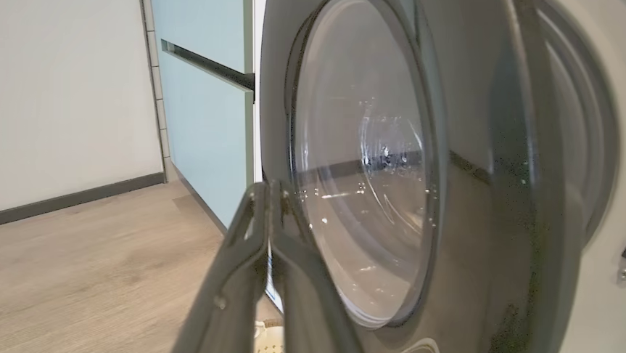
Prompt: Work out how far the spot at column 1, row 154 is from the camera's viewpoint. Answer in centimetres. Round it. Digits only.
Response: 105

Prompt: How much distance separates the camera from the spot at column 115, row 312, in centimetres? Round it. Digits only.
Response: 80

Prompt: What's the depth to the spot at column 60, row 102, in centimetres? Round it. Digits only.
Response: 110

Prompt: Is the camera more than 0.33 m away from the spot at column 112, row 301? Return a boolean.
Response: true

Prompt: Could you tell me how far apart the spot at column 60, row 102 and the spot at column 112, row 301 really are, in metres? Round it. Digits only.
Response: 0.73

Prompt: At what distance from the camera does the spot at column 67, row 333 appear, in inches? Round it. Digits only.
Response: 29

